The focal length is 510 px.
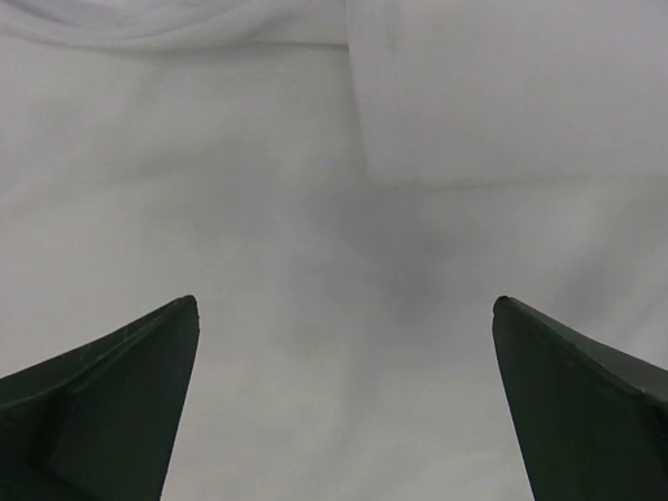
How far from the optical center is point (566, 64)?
0.175m

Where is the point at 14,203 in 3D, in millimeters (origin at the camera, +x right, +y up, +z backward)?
(-129, 19, -207)

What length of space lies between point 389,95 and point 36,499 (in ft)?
0.511

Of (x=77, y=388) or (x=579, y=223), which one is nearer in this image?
(x=77, y=388)

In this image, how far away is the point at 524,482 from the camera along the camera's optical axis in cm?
24.7

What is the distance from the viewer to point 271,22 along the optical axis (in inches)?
6.95

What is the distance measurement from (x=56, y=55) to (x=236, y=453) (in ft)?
0.621

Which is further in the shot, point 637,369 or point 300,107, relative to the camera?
point 300,107

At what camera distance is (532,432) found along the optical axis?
11.6cm

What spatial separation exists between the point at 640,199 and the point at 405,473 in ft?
0.537

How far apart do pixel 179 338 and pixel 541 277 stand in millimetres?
145

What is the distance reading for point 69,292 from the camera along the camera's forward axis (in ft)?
0.727

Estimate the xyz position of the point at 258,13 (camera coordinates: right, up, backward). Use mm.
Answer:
(-26, 82, -176)

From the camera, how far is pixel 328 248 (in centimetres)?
20.7

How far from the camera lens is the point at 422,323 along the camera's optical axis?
21.7 cm

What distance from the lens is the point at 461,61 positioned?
0.177m

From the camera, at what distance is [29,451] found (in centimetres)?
7.2

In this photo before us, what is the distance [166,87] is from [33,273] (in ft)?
0.333

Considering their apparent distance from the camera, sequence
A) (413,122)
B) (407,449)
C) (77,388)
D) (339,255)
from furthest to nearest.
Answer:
(407,449) > (339,255) > (413,122) > (77,388)

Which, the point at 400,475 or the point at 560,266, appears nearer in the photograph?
the point at 560,266

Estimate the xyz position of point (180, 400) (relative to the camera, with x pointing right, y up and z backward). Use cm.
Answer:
(-4.0, -3.9, -13.5)

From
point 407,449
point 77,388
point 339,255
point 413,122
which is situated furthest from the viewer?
point 407,449

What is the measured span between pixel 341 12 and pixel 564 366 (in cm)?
13.6
